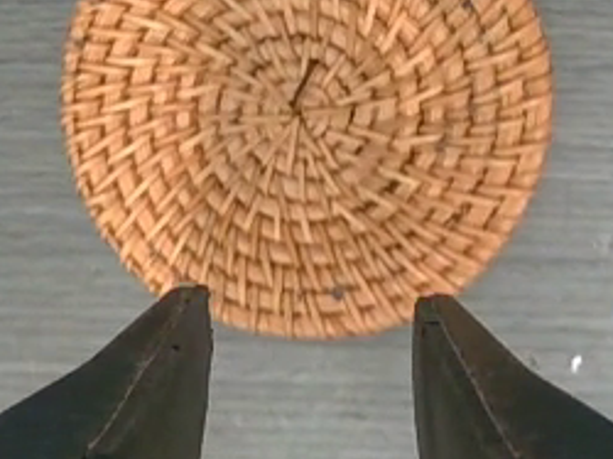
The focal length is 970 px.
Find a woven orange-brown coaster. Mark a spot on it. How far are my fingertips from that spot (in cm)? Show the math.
Where the fingertips would meet: at (308, 310), depth: about 14.9 cm
Woven orange-brown coaster: at (307, 94), depth: about 19.4 cm
Ahead = object depth - fingertip depth = 19.4 - 14.9 = 4.5 cm
Right of the fingertips: about -0.1 cm
Down from the fingertips: about -3.8 cm
Total distance = sqrt(ahead^2 + right^2 + down^2) = sqrt(4.5^2 + (-0.1)^2 + (-3.8)^2) = 5.9 cm
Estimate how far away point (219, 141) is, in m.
0.198
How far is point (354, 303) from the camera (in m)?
0.200
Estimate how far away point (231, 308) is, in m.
0.204
